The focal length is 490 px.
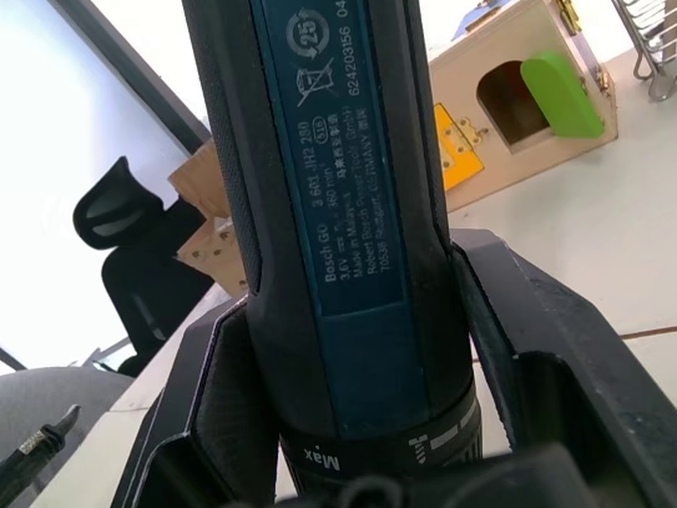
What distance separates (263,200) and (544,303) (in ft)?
0.13

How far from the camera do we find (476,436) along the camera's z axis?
0.08m

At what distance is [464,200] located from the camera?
0.43m

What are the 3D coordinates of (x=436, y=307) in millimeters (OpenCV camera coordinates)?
(15, 8, 73)

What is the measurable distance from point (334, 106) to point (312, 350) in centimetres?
3.4

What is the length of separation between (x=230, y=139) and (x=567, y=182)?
36.5 centimetres

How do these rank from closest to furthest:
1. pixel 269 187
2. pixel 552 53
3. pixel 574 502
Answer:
pixel 574 502 < pixel 269 187 < pixel 552 53

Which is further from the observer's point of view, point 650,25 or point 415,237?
point 650,25

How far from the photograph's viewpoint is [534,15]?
0.33 metres

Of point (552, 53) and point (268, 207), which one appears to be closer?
point (268, 207)

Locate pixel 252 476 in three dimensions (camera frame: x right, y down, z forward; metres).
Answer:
(-0.012, 0.032, 0.069)

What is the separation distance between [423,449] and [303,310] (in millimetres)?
30

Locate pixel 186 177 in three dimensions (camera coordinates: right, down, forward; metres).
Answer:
(-0.215, -0.107, 0.677)

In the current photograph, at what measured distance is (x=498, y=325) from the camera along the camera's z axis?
62 millimetres

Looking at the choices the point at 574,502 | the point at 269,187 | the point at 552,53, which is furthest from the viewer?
the point at 552,53

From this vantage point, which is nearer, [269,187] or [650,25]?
[269,187]

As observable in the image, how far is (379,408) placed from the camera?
7.3 centimetres

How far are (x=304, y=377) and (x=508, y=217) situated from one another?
1.157 feet

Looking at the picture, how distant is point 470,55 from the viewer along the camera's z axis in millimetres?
362

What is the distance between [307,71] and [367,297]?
3.1cm

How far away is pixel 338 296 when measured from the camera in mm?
69

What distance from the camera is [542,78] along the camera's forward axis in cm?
34.3

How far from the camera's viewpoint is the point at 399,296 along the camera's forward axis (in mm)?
70
